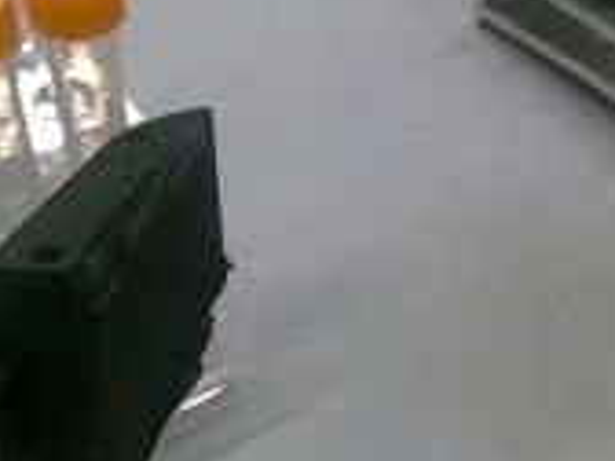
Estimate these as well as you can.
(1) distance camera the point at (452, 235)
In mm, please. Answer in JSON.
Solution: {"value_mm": 294}
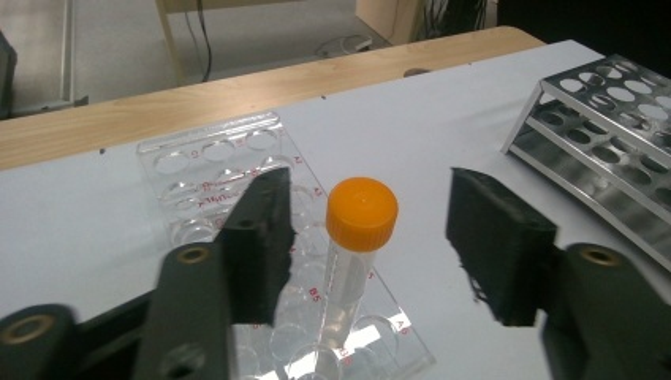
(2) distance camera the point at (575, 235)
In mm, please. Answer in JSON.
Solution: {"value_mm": 253}
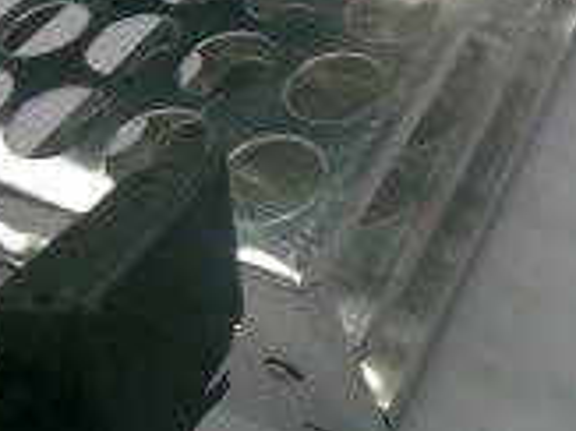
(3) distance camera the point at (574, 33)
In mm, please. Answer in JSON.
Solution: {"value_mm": 235}
